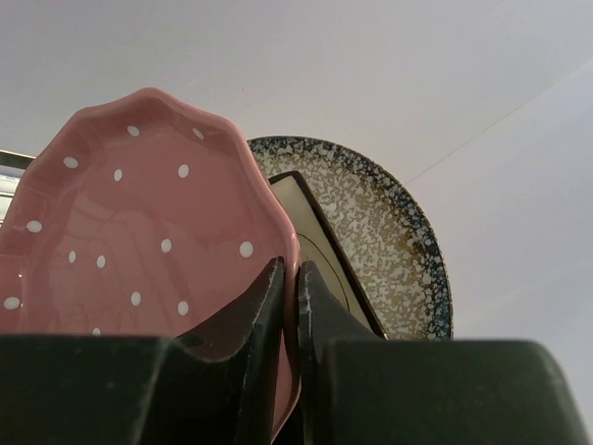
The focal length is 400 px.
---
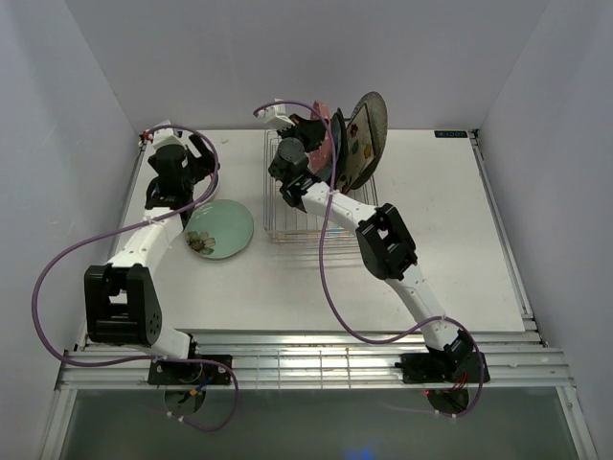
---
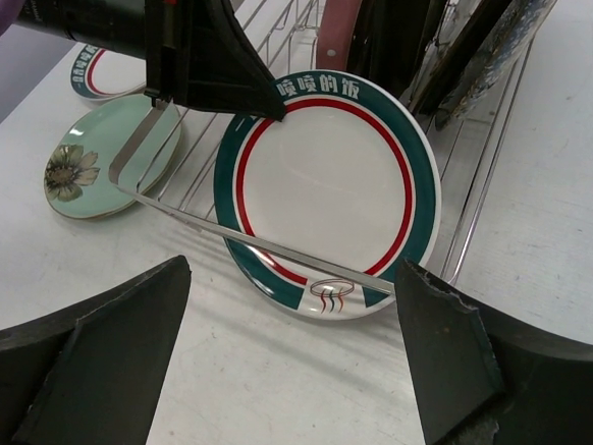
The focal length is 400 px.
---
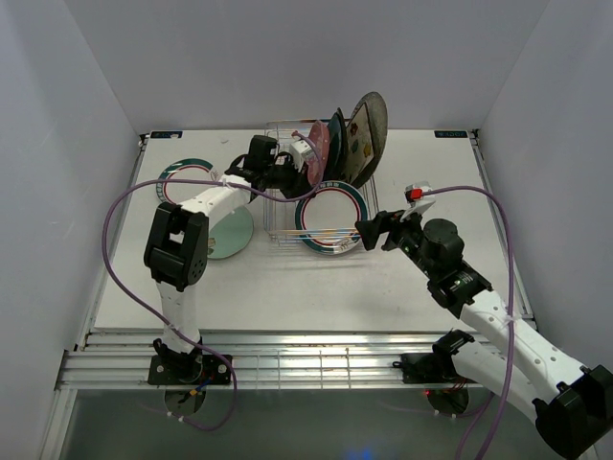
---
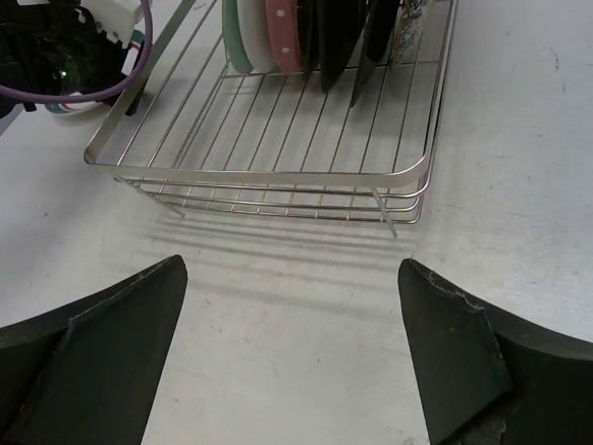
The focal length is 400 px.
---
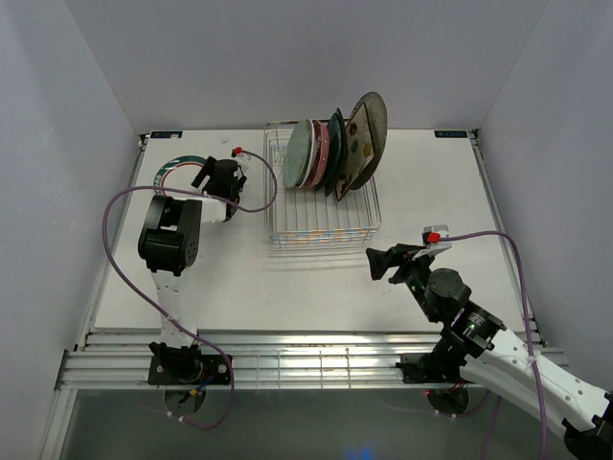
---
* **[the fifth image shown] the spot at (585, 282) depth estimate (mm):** 274
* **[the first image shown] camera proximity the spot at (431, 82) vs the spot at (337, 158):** spot at (337, 158)
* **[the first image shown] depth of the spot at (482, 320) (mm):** 610
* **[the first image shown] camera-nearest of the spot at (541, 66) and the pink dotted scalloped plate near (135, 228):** pink dotted scalloped plate near (135, 228)
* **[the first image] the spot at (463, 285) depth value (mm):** 634
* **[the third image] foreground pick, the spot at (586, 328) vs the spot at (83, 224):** spot at (586, 328)
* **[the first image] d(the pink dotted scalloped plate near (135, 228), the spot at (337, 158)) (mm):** 171
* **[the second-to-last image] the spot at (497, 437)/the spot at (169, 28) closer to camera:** spot at (497, 437)
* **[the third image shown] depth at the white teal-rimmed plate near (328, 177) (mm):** 339
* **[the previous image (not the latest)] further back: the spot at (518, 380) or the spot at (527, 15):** spot at (527, 15)
